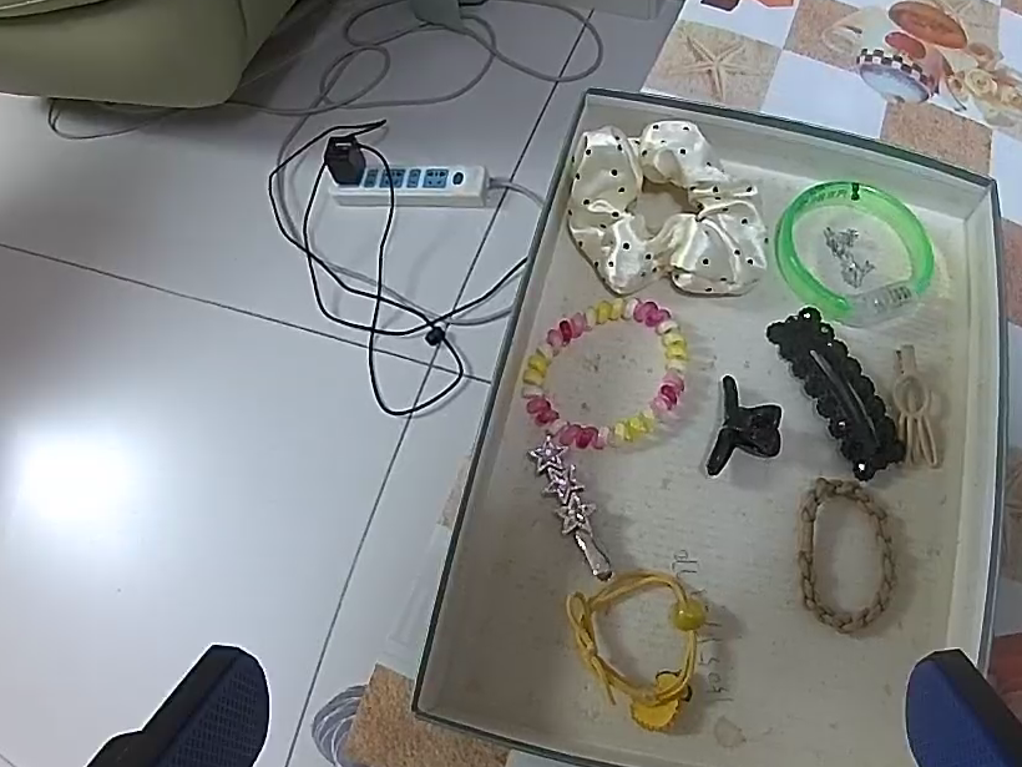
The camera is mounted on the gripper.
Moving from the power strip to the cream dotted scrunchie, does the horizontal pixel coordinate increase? yes
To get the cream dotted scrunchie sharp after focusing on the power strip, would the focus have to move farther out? no
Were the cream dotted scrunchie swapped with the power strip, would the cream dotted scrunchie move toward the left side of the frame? yes
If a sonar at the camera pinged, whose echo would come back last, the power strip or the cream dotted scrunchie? the power strip
